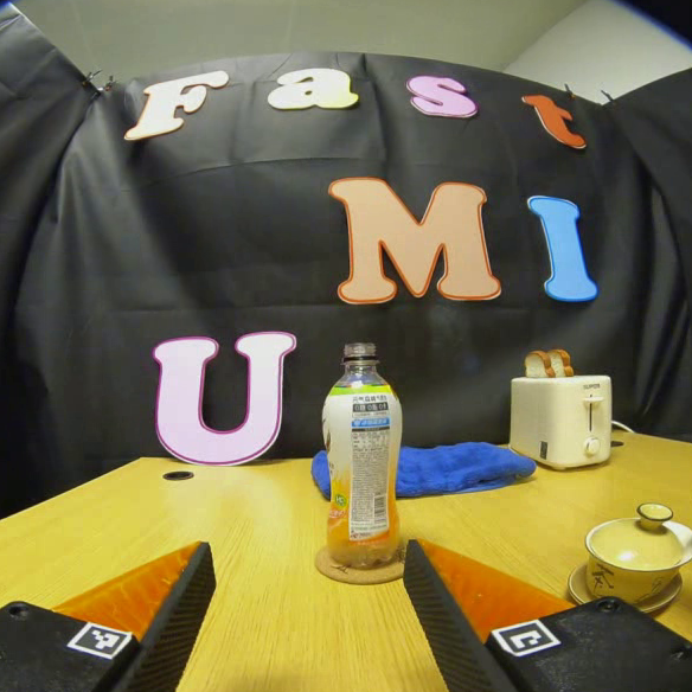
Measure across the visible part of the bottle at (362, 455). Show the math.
True size ≈ 5.3 cm
Endpoints: (327, 455), (398, 455)
Apparent size = 398 - 327 = 71 px
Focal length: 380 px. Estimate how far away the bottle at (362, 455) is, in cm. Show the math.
Depth = focal length · true size / apparent size = 380 · 5.3 / 71 = 28.4 cm
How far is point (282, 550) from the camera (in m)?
0.33
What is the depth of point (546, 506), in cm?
36.7
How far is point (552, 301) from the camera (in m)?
0.70
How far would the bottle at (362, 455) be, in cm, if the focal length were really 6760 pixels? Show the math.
Depth = focal length · true size / apparent size = 6760 · 5.3 / 71 = 504.6 cm
